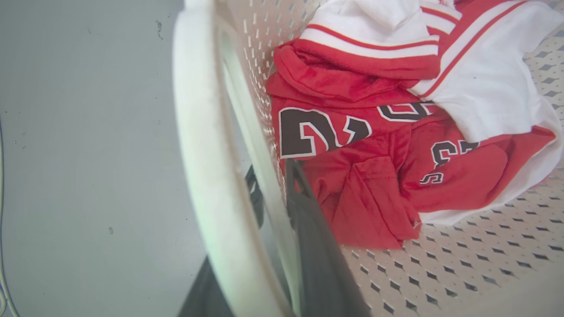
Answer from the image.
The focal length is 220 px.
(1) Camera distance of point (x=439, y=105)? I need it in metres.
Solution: around 0.192 metres
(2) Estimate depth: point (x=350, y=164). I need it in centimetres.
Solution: around 21.1 centimetres
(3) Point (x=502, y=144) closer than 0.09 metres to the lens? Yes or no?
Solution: no
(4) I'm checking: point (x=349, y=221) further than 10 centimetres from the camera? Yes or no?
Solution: yes
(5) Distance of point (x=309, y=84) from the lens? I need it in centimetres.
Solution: around 19.1 centimetres
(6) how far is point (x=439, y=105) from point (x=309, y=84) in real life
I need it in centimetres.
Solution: around 12.0 centimetres
